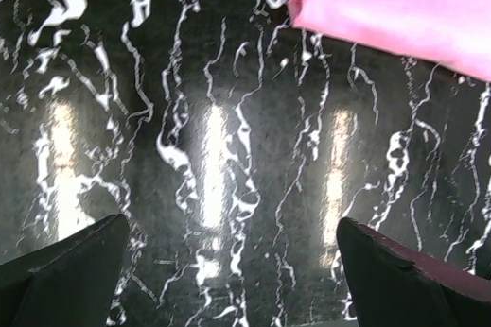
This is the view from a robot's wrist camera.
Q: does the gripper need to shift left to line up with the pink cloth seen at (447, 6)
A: No.
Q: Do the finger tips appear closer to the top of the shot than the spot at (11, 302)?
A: Yes.
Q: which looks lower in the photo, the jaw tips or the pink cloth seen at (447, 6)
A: The jaw tips.
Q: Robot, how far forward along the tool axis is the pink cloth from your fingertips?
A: 21.6 centimetres.
